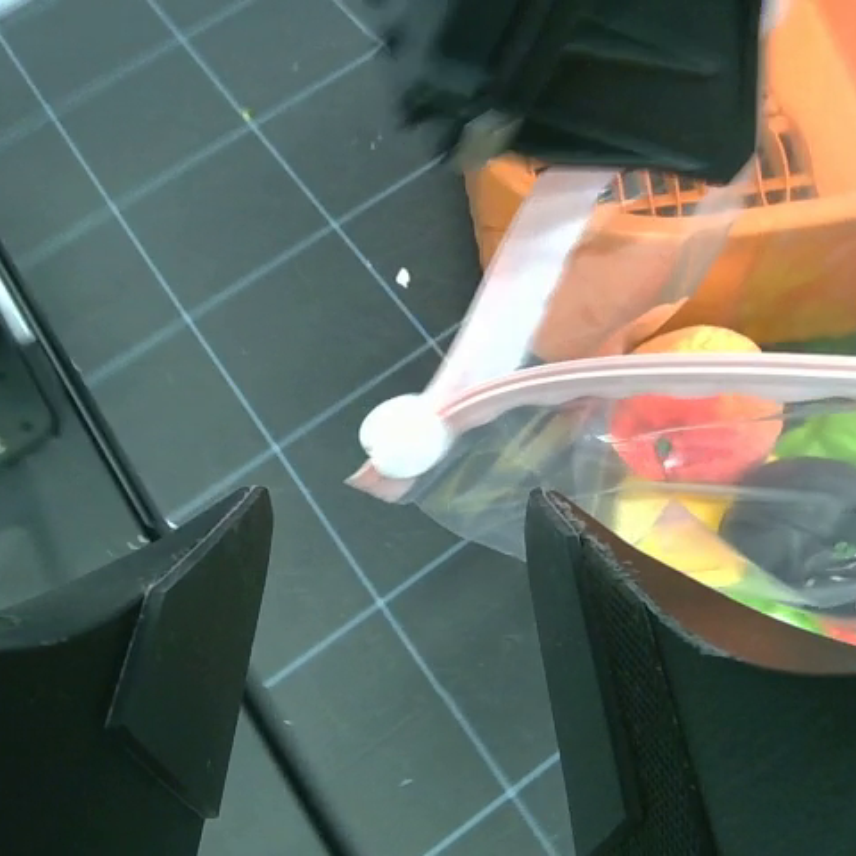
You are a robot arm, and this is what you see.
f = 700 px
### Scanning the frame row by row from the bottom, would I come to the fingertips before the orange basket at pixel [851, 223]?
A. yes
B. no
A. yes

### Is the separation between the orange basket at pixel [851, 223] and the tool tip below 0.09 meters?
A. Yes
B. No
B. No

